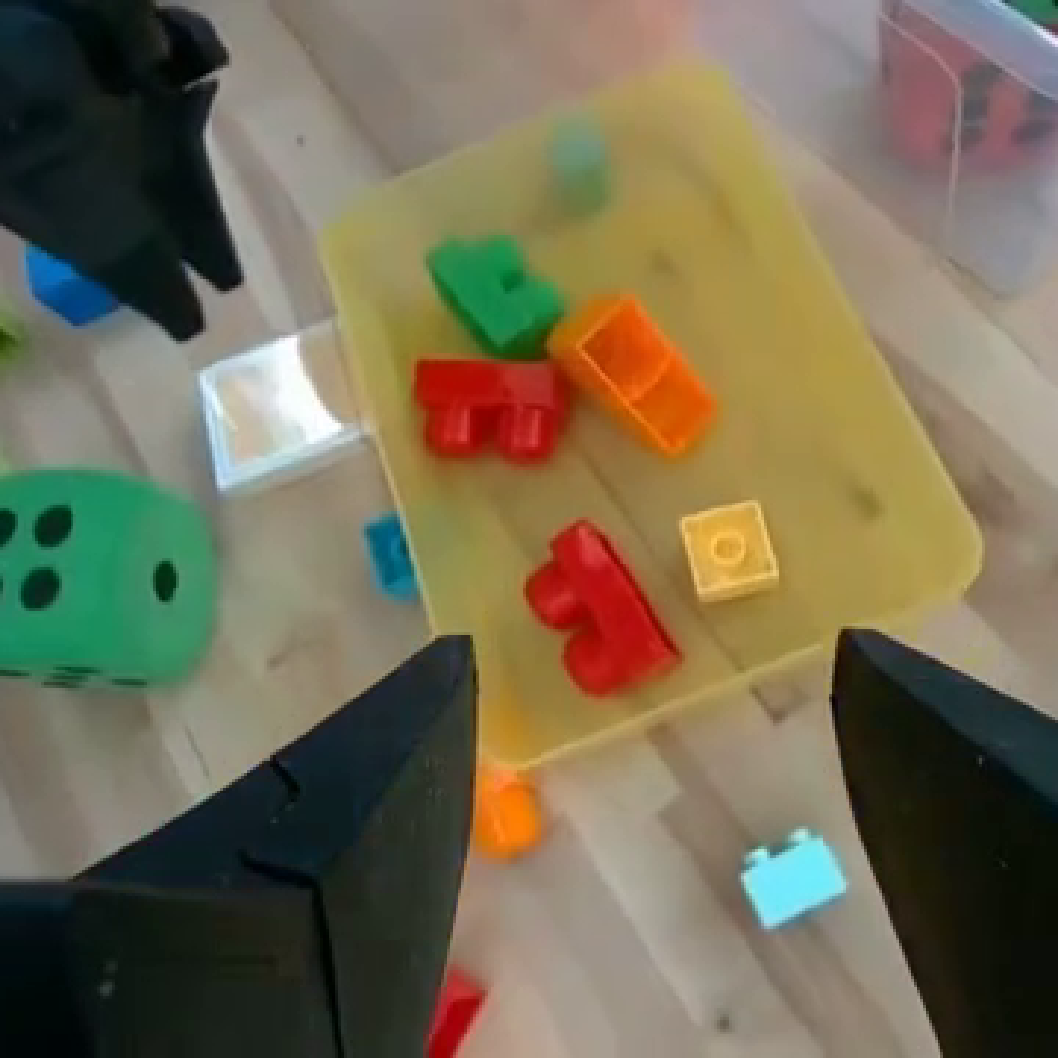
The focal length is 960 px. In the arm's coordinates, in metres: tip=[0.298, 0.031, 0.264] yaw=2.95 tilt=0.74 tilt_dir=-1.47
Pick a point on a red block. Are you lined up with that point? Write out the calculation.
Red block: at (583, 598)
Going straight down, the gripper lands at: (797, 814)
Error right in the picture ~ -0.073 m
Error up in the picture ~ 0.079 m
Picture right, in the arm's axes = (cos(yaw), sin(yaw)) = (cos(2.95), sin(2.95)) = (-0.982, 0.190)
Picture up, in the arm's axes = (-sin(yaw), cos(yaw)) = (-0.190, -0.982)
Move = error right * picture right + error up * picture up = -0.073 * (-0.982, 0.190) + 0.079 * (-0.190, -0.982) = (0.057, -0.091) m
Target = tip + move = (0.298, 0.031) + (0.057, -0.091) = (0.355, -0.060) m
Distance to move = sqrt(0.057**2 + (-0.091)**2) = 0.107 m
Lined up (within 0.02 m)? 0.107 >= 0.02, so no
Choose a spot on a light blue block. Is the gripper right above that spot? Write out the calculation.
Light blue block: at (794, 880)
Going straight down, the gripper lands at: (797, 814)
Error right in the picture ~ -0.001 m
Error up in the picture ~ -0.023 m
Picture right, in the arm's axes = (cos(yaw), sin(yaw)) = (cos(2.95), sin(2.95)) = (-0.982, 0.190)
Picture up, in the arm's axes = (-sin(yaw), cos(yaw)) = (-0.190, -0.982)
Move = error right * picture right + error up * picture up = -0.001 * (-0.982, 0.190) + (-0.023) * (-0.190, -0.982) = (0.005, 0.022) m
Target = tip + move = (0.298, 0.031) + (0.005, 0.022) = (0.303, 0.053) m
Distance to move = sqrt(0.005**2 + 0.022**2) = 0.023 m
Lined up (within 0.02 m)? 0.023 >= 0.02, so no
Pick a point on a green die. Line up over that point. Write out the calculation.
Green die: at (74, 571)
Going straight down, the gripper lands at: (797, 814)
Error right in the picture ~ -0.257 m
Error up in the picture ~ 0.085 m
Picture right, in the arm's axes = (cos(yaw), sin(yaw)) = (cos(2.95), sin(2.95)) = (-0.982, 0.190)
Picture up, in the arm's axes = (-sin(yaw), cos(yaw)) = (-0.190, -0.982)
Move = error right * picture right + error up * picture up = -0.257 * (-0.982, 0.190) + 0.085 * (-0.190, -0.982) = (0.236, -0.132) m
Target = tip + move = (0.298, 0.031) + (0.236, -0.132) = (0.534, -0.101) m
Distance to move = sqrt(0.236**2 + (-0.132)**2) = 0.270 m
Lined up before the move (within 0.02 m)? 0.270 >= 0.02, so no
